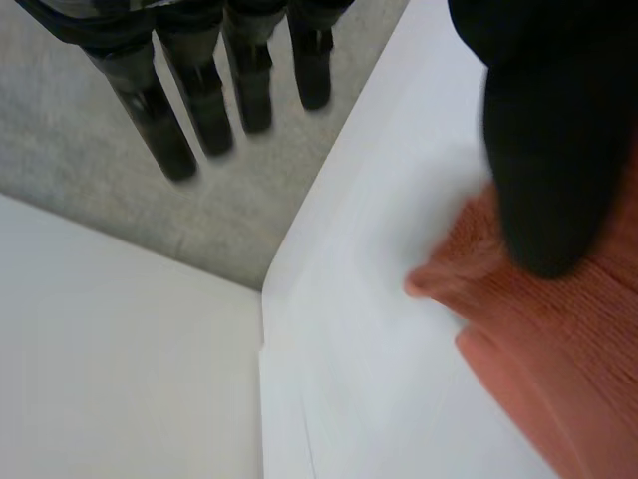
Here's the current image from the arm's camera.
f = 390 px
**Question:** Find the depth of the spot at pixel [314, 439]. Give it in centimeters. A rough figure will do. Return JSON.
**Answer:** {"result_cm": 27}

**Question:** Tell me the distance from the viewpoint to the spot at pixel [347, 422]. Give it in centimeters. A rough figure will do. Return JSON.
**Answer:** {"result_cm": 24}

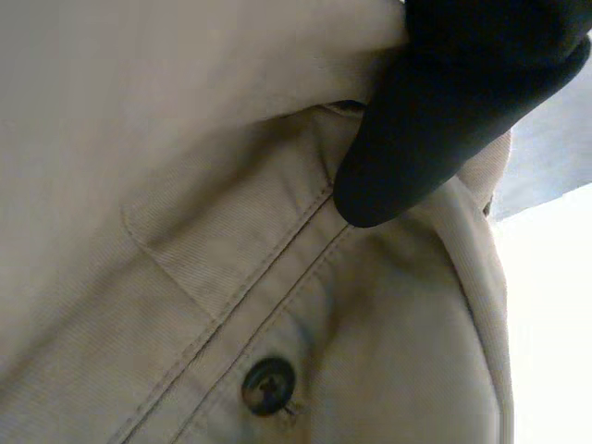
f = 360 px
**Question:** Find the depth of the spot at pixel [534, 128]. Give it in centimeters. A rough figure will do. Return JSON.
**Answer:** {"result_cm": 101}

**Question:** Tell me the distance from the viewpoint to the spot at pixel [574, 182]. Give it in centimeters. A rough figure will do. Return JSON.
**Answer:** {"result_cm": 100}

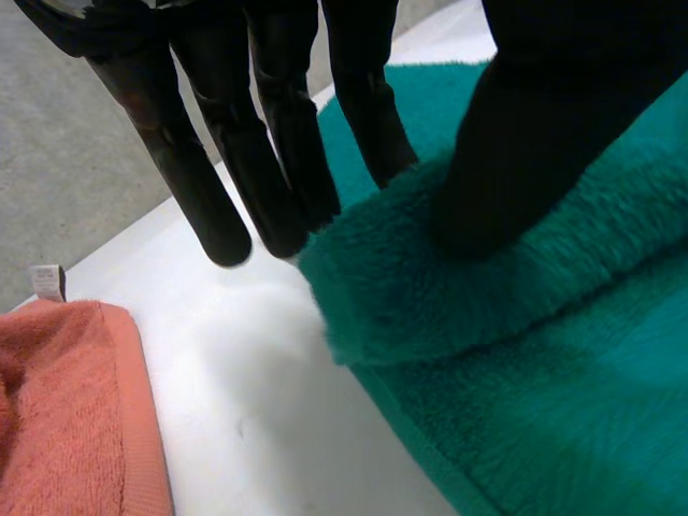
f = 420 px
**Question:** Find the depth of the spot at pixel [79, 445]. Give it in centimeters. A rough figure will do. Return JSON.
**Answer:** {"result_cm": 19}

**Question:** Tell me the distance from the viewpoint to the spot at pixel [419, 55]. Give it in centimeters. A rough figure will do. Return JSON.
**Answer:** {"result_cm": 57}

